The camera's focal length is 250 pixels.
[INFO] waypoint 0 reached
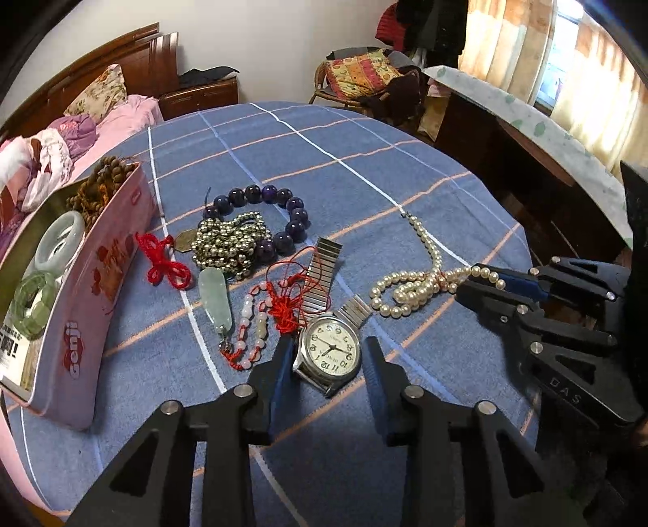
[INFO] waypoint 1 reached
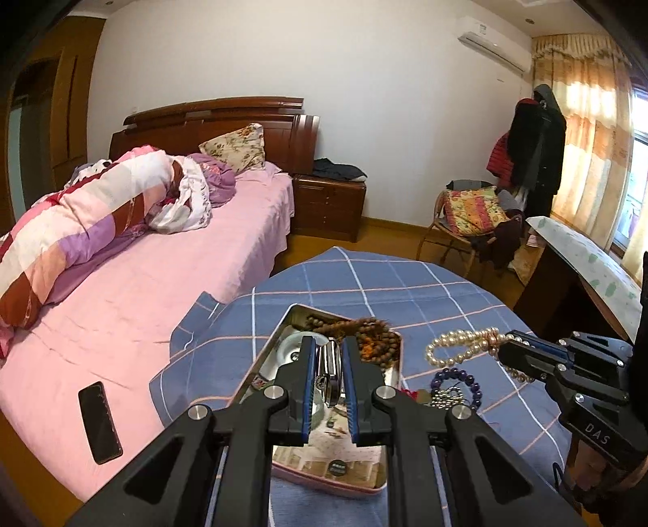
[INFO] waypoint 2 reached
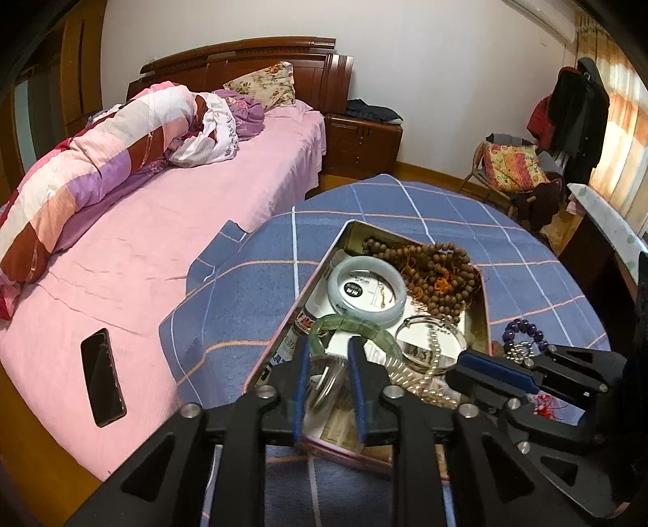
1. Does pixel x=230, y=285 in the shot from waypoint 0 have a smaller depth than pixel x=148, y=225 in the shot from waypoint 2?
yes
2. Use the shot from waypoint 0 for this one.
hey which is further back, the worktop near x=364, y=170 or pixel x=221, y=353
the worktop near x=364, y=170
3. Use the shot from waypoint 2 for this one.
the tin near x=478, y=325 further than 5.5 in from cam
yes
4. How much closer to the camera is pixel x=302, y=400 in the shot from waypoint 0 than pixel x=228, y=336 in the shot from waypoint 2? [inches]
3.1 in
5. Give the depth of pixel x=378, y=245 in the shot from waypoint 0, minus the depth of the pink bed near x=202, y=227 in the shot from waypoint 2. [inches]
-12.7 in
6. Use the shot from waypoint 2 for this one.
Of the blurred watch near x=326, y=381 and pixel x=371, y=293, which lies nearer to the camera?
the blurred watch near x=326, y=381
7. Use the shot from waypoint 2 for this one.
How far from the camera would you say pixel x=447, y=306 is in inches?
approx. 8.9 in
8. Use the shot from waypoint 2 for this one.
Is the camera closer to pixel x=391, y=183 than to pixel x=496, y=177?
yes
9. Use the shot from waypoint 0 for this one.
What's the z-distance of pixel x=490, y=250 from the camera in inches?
approx. 7.0 in
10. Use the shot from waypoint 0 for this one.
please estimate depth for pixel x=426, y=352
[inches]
approx. 5.1 in
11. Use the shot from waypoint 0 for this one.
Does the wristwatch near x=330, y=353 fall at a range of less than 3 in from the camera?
no
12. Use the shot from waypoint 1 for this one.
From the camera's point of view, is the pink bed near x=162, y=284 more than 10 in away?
yes
